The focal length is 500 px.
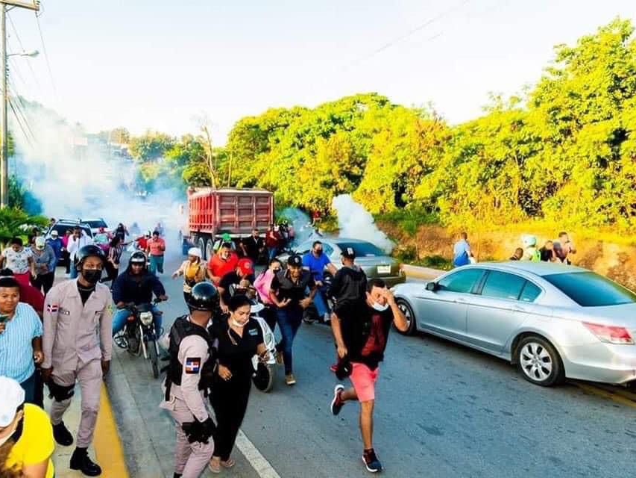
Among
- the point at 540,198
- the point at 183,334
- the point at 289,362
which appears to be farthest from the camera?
the point at 540,198

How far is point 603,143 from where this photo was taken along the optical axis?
14.3 metres

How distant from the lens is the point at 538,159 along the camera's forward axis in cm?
1651

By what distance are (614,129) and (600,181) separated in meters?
1.50

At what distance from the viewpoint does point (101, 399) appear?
536cm

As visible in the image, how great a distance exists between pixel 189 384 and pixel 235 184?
40684 millimetres

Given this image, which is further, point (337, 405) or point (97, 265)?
point (337, 405)

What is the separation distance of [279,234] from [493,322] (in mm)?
12516

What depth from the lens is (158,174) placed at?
63.3 meters

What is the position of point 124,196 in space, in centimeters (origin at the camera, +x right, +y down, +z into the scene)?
(-2625, -571, 6722)

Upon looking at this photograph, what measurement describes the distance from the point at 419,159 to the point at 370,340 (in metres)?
18.9

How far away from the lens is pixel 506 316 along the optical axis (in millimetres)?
6357

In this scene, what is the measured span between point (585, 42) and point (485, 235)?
6649 millimetres

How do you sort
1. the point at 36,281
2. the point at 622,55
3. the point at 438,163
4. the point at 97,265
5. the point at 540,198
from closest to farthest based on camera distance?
the point at 97,265, the point at 36,281, the point at 622,55, the point at 540,198, the point at 438,163

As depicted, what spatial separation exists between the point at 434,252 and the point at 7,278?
17.7m

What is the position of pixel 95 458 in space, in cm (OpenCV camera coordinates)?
(-180, 177, 400)

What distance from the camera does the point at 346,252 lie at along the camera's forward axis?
7.07 m

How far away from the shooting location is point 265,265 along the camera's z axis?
60.0 ft

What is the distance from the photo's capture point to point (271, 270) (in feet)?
20.8

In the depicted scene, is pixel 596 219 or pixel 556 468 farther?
pixel 596 219

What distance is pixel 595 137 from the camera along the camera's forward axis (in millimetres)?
14148

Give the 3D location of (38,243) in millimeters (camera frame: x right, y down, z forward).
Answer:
(-5140, 88, 9081)

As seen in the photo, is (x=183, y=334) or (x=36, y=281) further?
(x=36, y=281)
